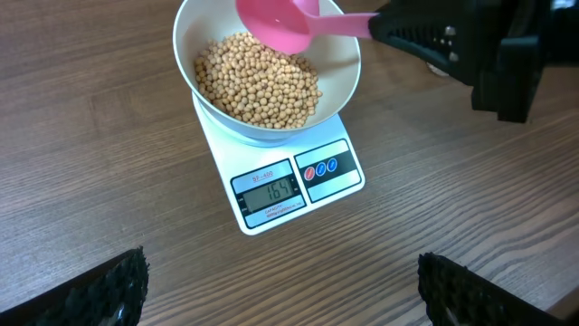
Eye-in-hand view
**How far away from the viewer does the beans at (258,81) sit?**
approximately 30.0 cm

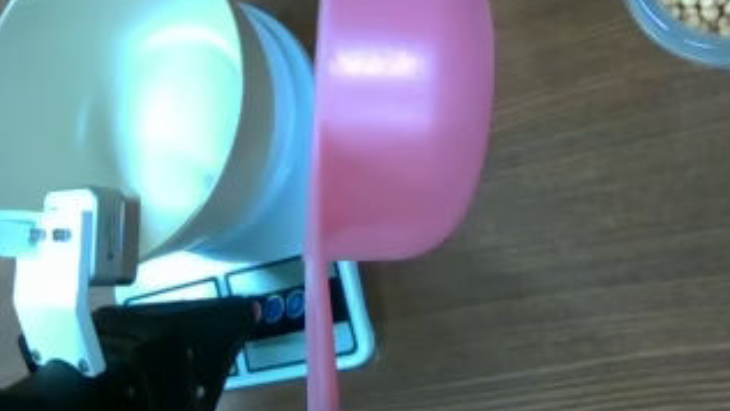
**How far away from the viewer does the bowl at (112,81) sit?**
approximately 42.6 cm

